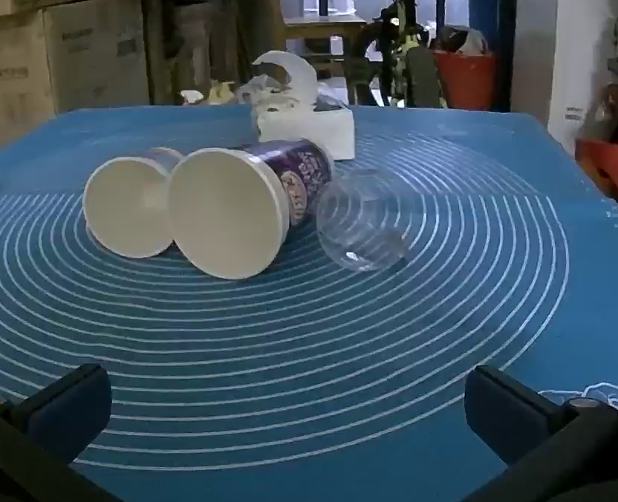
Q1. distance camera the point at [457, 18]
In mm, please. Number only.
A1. 2606

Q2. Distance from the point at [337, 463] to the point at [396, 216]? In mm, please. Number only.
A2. 231

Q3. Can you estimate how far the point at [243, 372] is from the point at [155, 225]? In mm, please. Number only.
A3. 135

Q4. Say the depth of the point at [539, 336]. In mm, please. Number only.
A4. 270

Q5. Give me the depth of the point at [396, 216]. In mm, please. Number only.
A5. 401

